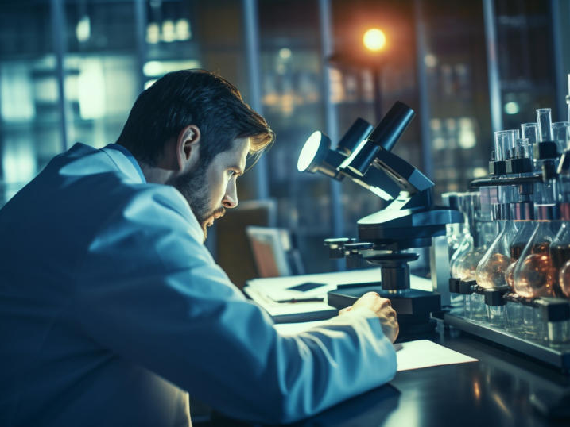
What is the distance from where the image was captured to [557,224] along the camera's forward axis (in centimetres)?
100

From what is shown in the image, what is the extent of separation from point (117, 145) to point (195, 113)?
0.56 feet

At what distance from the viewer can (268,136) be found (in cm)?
139

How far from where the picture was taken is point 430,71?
5.39 meters

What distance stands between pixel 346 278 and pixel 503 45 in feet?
14.2

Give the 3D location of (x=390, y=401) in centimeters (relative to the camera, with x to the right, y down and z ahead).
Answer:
(15, 27, 84)

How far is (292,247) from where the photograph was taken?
8.54ft

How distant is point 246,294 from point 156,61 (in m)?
3.83

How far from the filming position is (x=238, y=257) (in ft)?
10.9

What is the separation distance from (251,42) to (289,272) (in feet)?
10.5

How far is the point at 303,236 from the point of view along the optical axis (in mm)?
5408

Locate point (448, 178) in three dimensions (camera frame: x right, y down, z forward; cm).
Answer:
(151, -32, 541)

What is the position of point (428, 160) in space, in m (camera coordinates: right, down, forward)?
(1.29, -0.47, 5.27)

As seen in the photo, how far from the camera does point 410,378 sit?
937mm

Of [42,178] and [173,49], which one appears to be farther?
[173,49]

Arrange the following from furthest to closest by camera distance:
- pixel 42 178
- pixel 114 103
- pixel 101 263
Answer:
pixel 114 103, pixel 42 178, pixel 101 263

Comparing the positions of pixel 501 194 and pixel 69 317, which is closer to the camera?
pixel 69 317

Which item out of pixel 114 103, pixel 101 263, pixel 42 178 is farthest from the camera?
pixel 114 103

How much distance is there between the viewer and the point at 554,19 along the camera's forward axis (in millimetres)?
5292

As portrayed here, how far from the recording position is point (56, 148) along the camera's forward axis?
516 cm

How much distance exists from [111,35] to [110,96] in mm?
538

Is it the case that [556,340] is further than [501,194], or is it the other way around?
[501,194]

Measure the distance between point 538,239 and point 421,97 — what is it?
445cm
